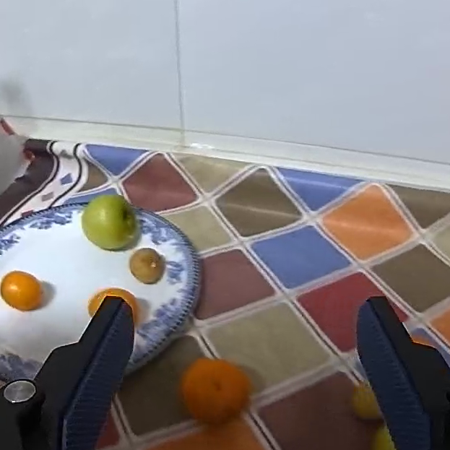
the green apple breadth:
5.1 cm
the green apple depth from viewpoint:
36.9 cm
